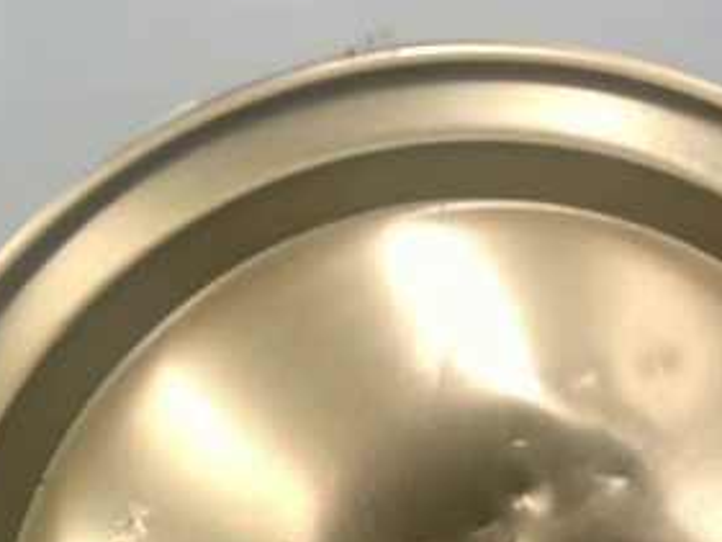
how far away is the spot at [471, 368] from the camera in this shot
Tell me briefly.

Estimated at 145 millimetres.

Find the distance between the spot at [242, 463] and the camera. Tell me briefly.

Somewhere near 150 millimetres.

Please give distance of the spot at [471, 368] from the spot at [101, 116]. Tell me briefly.

465 millimetres

Please tell me the depth of the spot at [625, 276] as seen from the camera. Answer in a sentence.

It's 143 millimetres away.

quick q: the spot at [378, 301] farther from cam than the spot at [101, 116]? Yes or no?

no

At what distance from the camera does the spot at [502, 466] appear? Tell me briefly.

Maybe 141 millimetres.

Find the distance between the spot at [625, 276] and the spot at [502, 466]. Tell me briefly.

~33 millimetres

